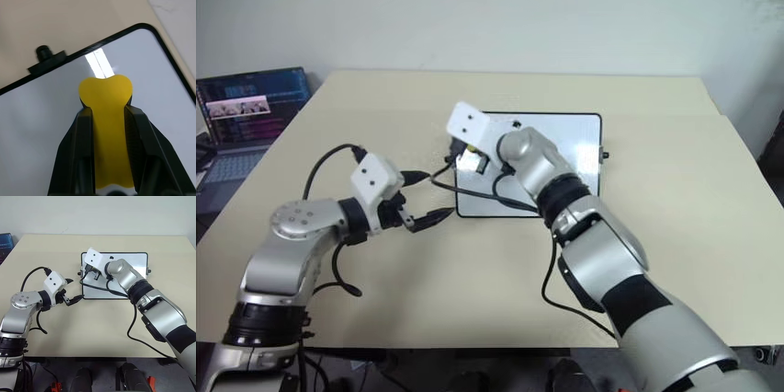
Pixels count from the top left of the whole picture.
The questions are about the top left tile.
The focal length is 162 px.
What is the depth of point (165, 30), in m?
0.132
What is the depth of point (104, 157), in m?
0.089
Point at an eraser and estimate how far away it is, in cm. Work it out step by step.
Pixel: (106, 123)
Opposite edges: (105, 78), (109, 185)
Apparent size = √((109 - 105)² + (185 - 78)²) = 107 px
Physical size ≈ 6.1 cm
Depth = focal length × physical size / apparent size = 162 × 6.1 / 107 = 9.2 cm
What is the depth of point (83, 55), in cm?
11.9
